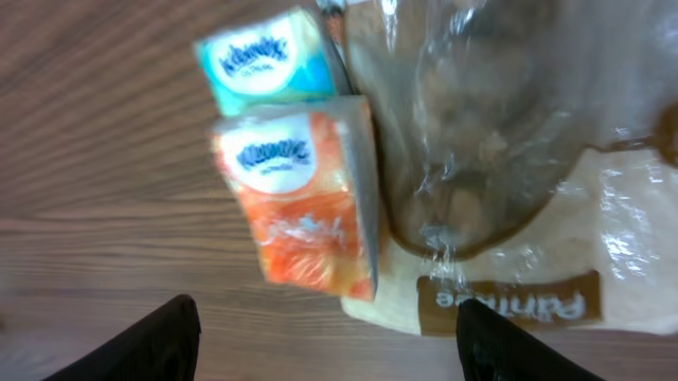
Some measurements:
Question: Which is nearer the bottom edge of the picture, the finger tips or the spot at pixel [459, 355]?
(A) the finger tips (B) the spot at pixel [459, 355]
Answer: (B)

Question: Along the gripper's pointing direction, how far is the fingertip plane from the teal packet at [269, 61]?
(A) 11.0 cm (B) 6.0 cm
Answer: (B)

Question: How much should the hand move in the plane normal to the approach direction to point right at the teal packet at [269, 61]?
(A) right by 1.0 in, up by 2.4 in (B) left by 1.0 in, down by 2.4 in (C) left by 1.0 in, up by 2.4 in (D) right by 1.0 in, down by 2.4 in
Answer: (C)

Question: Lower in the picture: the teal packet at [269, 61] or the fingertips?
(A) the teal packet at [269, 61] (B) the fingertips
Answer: (B)

